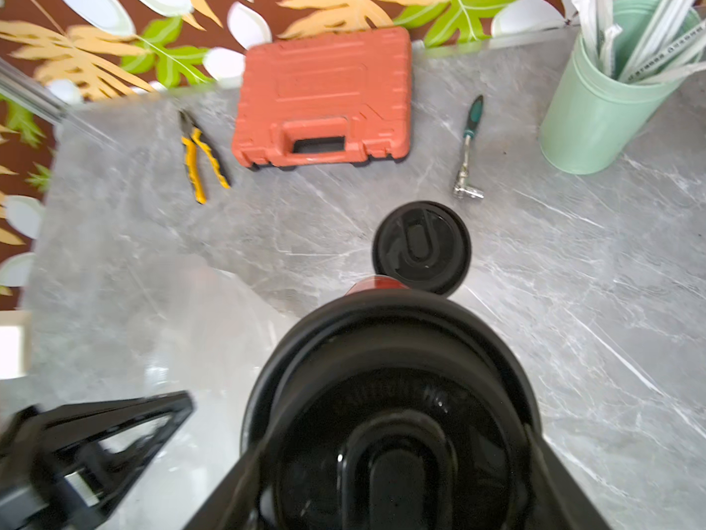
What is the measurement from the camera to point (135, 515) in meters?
0.49

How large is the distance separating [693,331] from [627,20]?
13.26 inches

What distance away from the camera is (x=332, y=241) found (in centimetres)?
50.5

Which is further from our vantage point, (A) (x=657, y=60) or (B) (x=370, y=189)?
(B) (x=370, y=189)

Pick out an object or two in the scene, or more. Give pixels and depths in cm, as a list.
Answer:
- grey table (626, 306): 38.5 cm
- orange toolbox (323, 99): 49.7 cm

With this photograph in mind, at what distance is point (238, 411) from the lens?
0.48 meters

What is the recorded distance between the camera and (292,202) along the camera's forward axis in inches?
21.12

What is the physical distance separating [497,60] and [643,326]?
407 millimetres

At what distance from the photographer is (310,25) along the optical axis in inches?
21.34

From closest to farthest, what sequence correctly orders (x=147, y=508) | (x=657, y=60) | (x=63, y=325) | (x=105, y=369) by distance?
1. (x=657, y=60)
2. (x=147, y=508)
3. (x=105, y=369)
4. (x=63, y=325)

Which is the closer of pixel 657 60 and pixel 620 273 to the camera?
pixel 657 60

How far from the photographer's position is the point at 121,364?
0.55 metres

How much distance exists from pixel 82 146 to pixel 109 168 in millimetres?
88

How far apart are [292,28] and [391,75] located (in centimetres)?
19.4

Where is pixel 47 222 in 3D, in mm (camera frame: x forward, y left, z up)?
(657, 553, 72)

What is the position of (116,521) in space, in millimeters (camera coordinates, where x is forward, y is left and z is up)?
(492, 328, -334)

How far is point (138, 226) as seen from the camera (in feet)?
1.97

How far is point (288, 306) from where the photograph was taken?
500 mm
